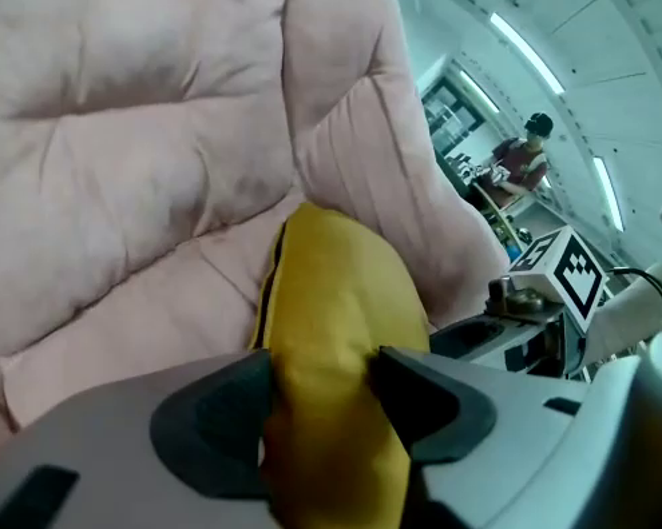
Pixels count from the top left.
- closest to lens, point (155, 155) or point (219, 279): Point (155, 155)
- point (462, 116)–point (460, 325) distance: 5870 millimetres
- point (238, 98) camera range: 158 millimetres
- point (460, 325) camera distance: 193 millimetres
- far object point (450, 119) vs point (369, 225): Point (450, 119)
